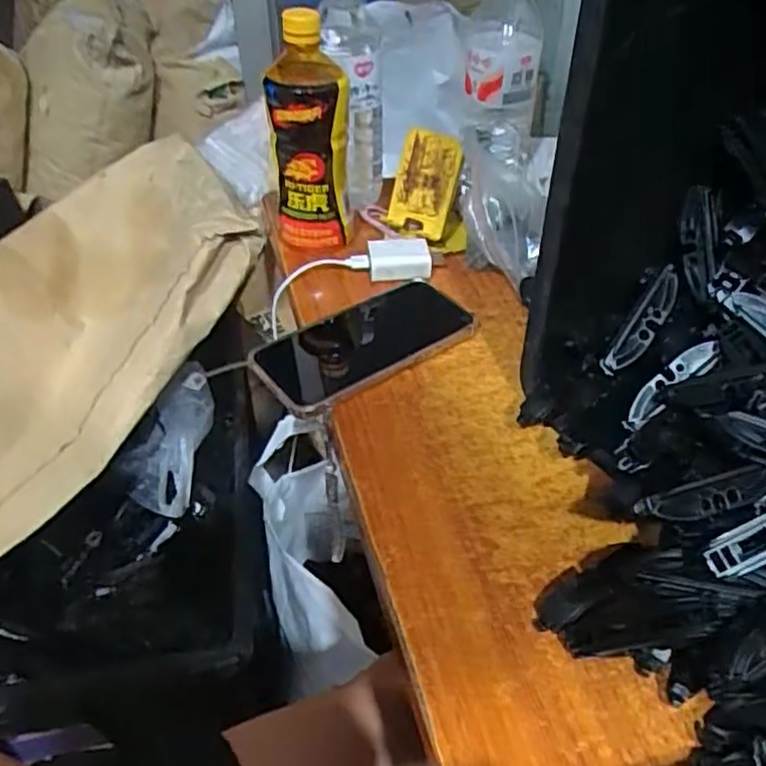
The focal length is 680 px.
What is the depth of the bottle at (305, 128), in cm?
57.8
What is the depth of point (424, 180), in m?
0.609
